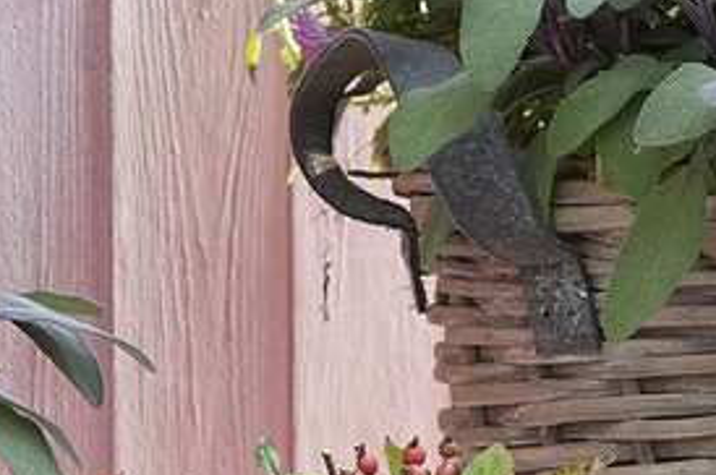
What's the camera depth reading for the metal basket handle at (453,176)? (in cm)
About 194 centimetres.
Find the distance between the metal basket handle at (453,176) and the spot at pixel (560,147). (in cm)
Estimated: 5 centimetres.
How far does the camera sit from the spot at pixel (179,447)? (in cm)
It's roughly 211 centimetres from the lens.
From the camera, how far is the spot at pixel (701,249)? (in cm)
Roughly 191 centimetres from the viewpoint.
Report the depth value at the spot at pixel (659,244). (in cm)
It's roughly 189 centimetres from the lens.
